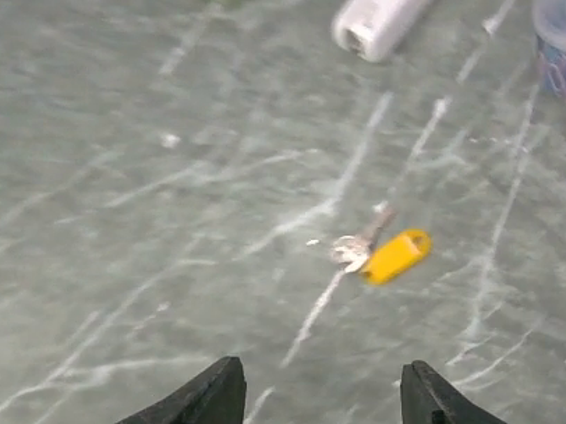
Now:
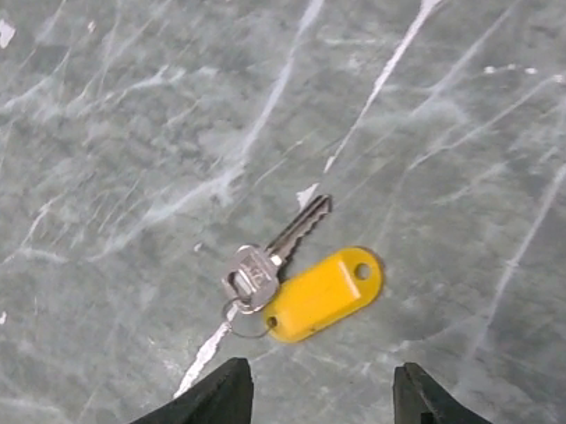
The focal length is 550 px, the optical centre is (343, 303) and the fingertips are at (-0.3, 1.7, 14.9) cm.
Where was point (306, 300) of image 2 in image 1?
[387, 259]
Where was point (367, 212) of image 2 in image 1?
[417, 211]
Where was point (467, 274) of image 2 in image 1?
[476, 234]
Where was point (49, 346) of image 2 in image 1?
[202, 318]
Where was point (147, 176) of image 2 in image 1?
[275, 208]
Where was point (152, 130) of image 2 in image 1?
[278, 183]
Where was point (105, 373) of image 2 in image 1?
[248, 326]
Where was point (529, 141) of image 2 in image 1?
[498, 170]
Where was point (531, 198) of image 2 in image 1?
[504, 195]
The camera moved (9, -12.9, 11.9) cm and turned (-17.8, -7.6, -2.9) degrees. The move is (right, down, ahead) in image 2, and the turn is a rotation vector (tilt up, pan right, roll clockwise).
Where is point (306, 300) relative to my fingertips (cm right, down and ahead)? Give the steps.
Match in image 1: (387, 259)
Lens distortion: small
Without the rotation = (387, 259) rotated by (17.8, 7.6, 2.9) degrees = (476, 78)
Shift in y = 78 − 300 = -222 px
Pixels from centre = 78 − 303 = -225 px
Depth = (focal length × move down − pixels from centre × move ahead) / shift = (550 × (-12.9) − (-225) × 11.9) / (-222) = (-7095 − (-2677.5)) / (-222) = -4417.5 / (-222) = 19.9 cm
Right of the camera = (x − centre x) × depth / focal length = (306 − 343) × 19.9 / 550 = -1.3 cm
Down from the camera = (y − centre y) × depth / focal length = (300 − 303) × 19.9 / 550 = -0.1 cm
Offset = (right, down, depth) − fingertips = (-1.3, -0.1, 19.9) − (-0.3, 1.7, 14.9) = (-1.0, -1.8, 5.0) cm
Is that point where the fingertips would close? no
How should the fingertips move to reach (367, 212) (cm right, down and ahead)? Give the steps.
Match in image 1: (417, 211)
Lens distortion: small
Without the rotation = (417, 211) rotated by (17.8, 7.6, 2.9) degrees = (516, 20)
Shift in y = 20 − 212 = -192 px
Pixels from centre = 20 − 303 = -283 px
Depth = (focal length × move down − pixels from centre × move ahead) / shift = (550 × (-12.9) − (-283) × 11.9) / (-192) = (-7095 − (-3367.7)) / (-192) = -3727.3 / (-192) = 19.4 cm
Right of the camera = (x − centre x) × depth / focal length = (367 − 343) × 19.4 / 550 = 0.8 cm
Down from the camera = (y − centre y) × depth / focal length = (212 − 303) × 19.4 / 550 = -3.2 cm
Offset = (right, down, depth) − fingertips = (0.8, -3.2, 19.4) − (-0.3, 1.7, 14.9) = (1.1, -4.9, 4.5) cm
Is that point where the fingertips would close? no
